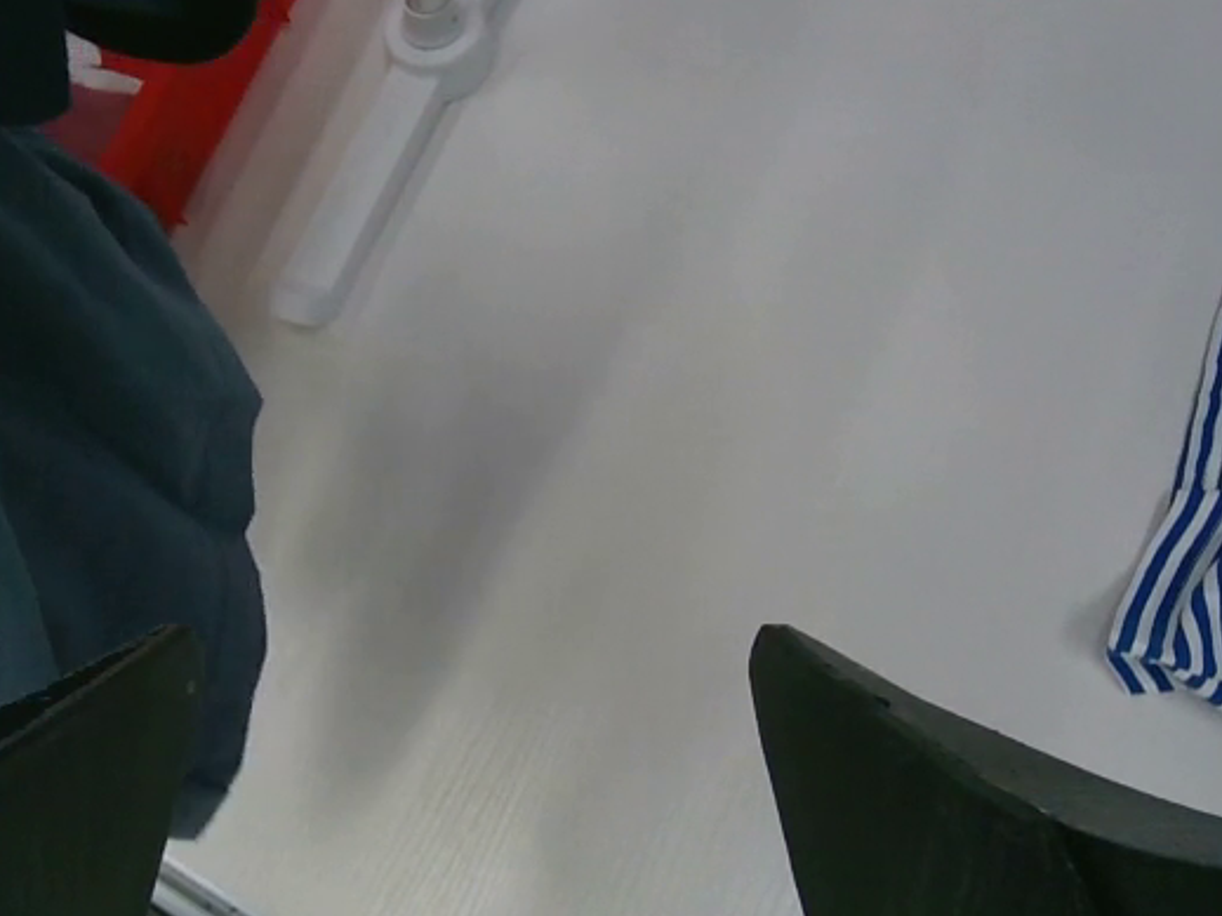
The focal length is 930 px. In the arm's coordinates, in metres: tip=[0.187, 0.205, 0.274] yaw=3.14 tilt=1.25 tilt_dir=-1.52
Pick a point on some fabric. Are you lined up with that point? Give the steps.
Fabric: pixel (1180, 634)
Going straight down, the gripper lands at: (569, 789)
Gap right in the image: about 0.245 m
Gap up in the image: about 0.054 m
Image right, in the arm's axes = (cos(yaw), sin(yaw)) = (cos(3.14), sin(3.14)) = (-1.000, 0.002)
Image up, in the arm's axes = (-sin(yaw), cos(yaw)) = (-0.002, -1.000)
Move = gap right * image right + gap up * image up = 0.245 * (-1.000, 0.002) + 0.054 * (-0.002, -1.000) = (-0.245, -0.054) m
Target = tip + move = (0.187, 0.205) + (-0.245, -0.054) = (-0.058, 0.151) m
Length of the move = sqrt((-0.245)^2 + (-0.054)^2) = 0.251 m
Lined up (within 0.02 m)? 0.251 >= 0.02, so no
